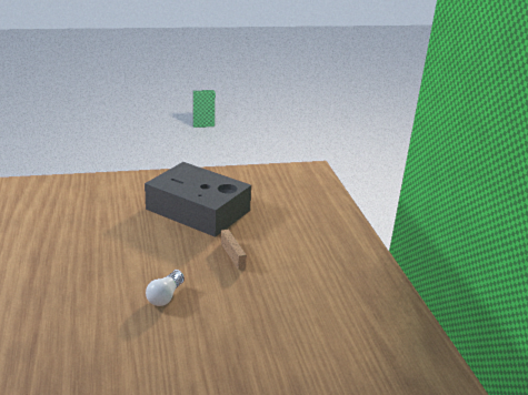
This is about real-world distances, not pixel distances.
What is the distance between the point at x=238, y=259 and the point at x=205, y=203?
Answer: 14.7 centimetres.
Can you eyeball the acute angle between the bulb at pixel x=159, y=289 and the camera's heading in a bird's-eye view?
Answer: 27°.
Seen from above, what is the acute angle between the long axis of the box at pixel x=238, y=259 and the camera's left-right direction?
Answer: 67°.
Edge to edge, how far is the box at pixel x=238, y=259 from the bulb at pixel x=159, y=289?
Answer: 10.8 centimetres.
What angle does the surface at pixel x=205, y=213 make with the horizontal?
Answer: 89°.
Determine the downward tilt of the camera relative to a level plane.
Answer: 29°.
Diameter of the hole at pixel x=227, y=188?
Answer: 4.0 centimetres.
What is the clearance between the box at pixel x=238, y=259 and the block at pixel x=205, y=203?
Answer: 2.5 centimetres.
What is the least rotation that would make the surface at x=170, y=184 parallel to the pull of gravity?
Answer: 89°.
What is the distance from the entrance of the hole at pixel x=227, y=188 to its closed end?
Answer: 1.2 centimetres.
